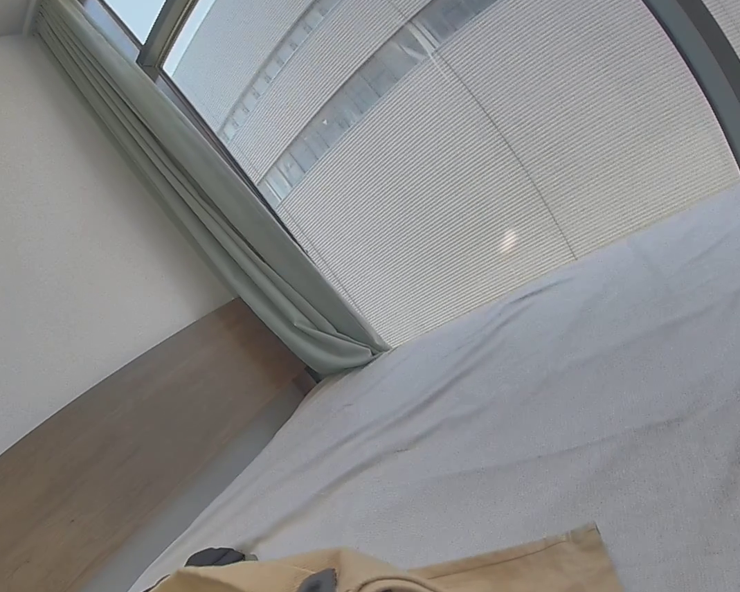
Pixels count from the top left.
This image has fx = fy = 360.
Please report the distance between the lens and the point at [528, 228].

roughly 40.1 in

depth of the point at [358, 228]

roughly 48.7 in

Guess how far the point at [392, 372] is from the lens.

roughly 37.7 in

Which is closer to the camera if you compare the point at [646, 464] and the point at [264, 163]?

the point at [646, 464]

